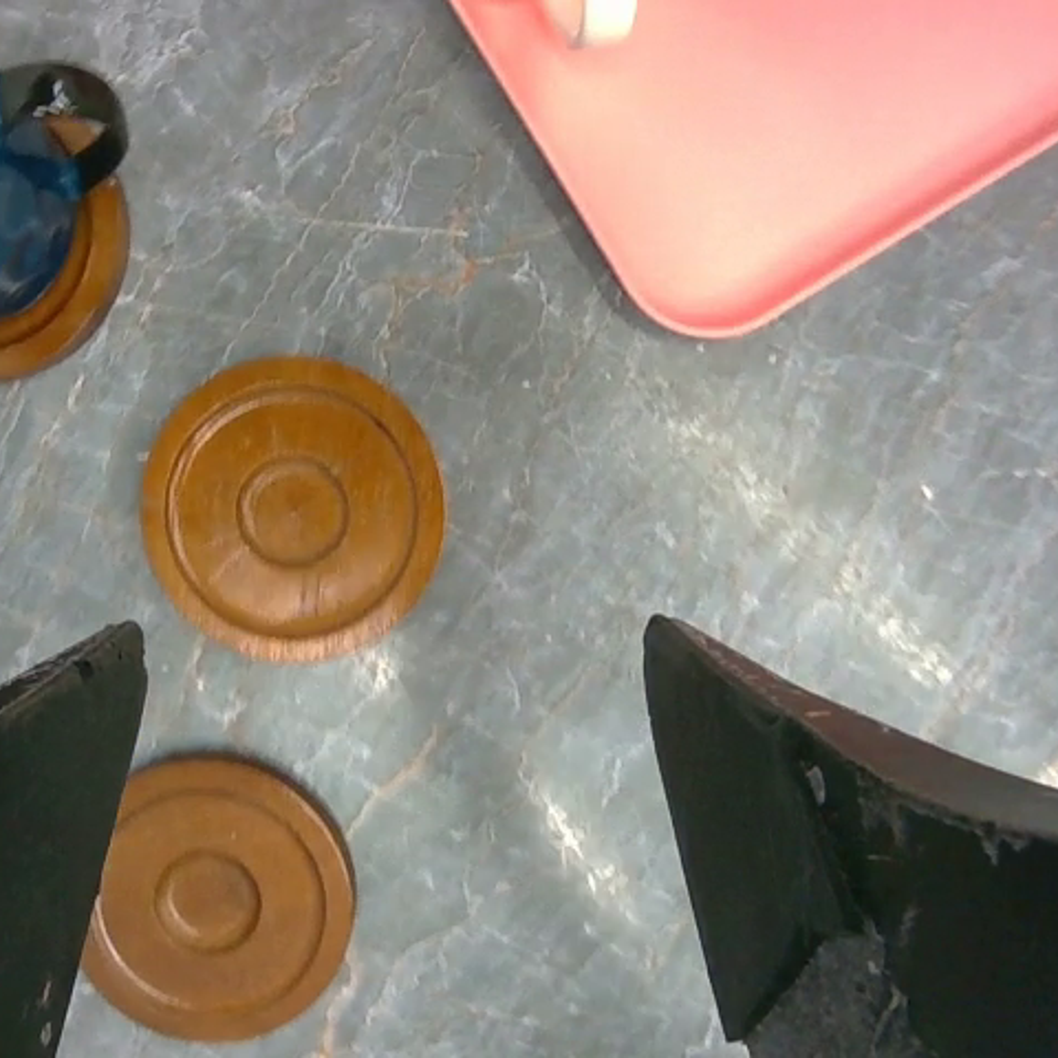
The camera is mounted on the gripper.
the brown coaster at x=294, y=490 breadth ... 10.8 cm
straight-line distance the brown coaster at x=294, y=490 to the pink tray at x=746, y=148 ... 19.8 cm
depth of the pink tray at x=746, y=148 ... 29.9 cm
